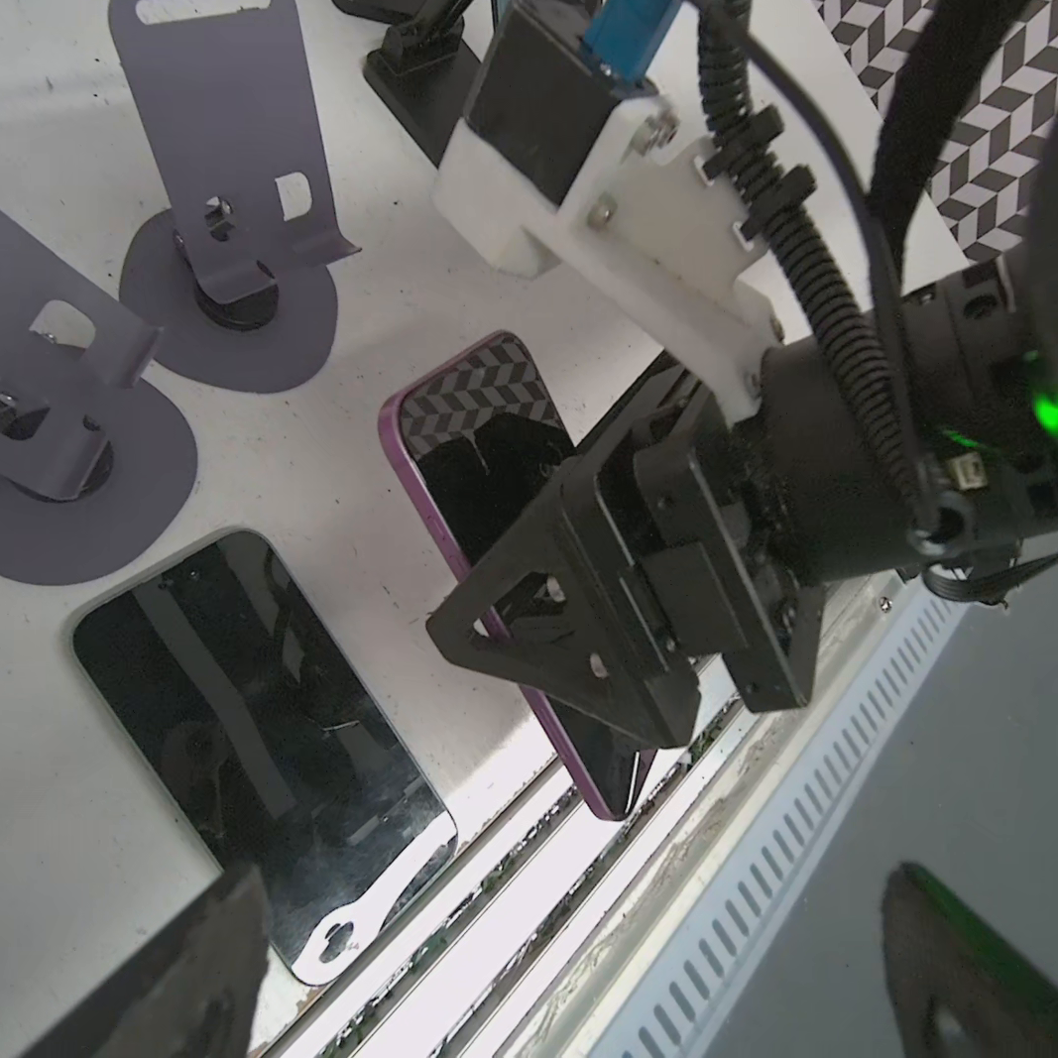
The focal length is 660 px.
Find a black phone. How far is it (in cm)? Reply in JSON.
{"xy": [215, 663], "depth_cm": 24.8}
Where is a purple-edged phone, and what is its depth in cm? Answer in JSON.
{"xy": [473, 431], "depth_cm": 20.0}
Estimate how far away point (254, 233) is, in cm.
23.8
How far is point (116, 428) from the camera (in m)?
0.256
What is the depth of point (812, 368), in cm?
14.0
